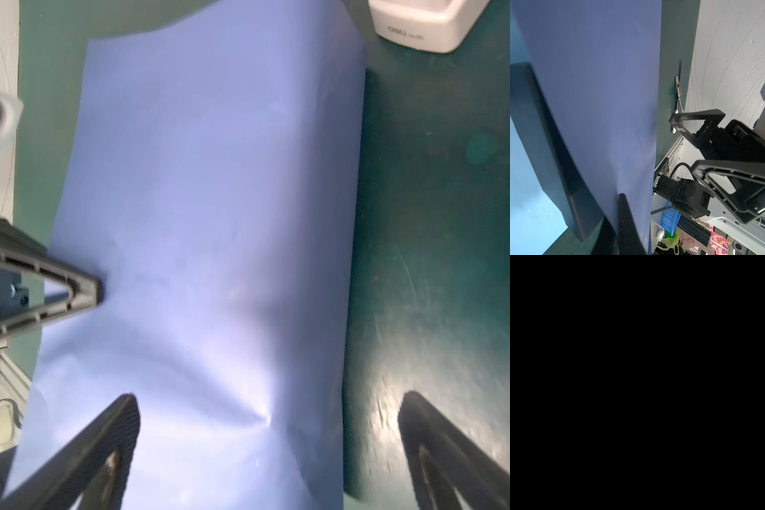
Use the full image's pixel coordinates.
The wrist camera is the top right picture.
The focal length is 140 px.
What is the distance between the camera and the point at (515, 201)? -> 12.5 centimetres
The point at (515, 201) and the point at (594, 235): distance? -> 18.4 centimetres
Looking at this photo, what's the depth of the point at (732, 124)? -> 24.5 centimetres
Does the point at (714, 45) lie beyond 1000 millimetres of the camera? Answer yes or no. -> no
